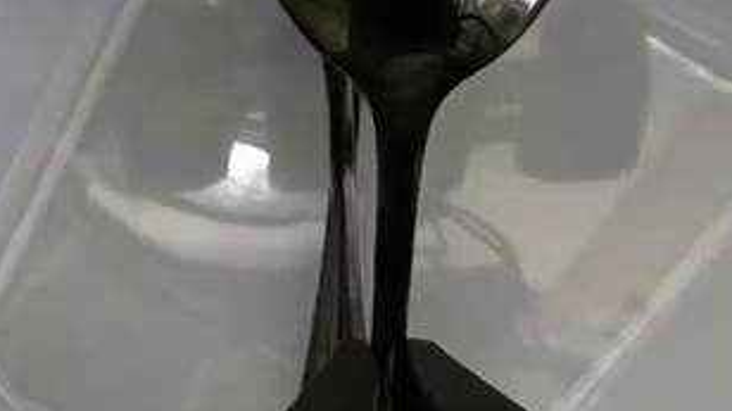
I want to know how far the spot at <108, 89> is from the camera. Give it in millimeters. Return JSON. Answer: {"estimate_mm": 149}
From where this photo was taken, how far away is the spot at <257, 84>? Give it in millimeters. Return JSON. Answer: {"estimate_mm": 147}
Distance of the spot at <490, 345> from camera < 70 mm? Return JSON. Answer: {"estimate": false}
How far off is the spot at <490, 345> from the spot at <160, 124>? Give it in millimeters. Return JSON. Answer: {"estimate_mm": 82}
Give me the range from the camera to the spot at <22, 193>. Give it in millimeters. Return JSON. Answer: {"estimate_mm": 156}
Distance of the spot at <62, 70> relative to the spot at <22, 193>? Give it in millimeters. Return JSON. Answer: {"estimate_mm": 28}
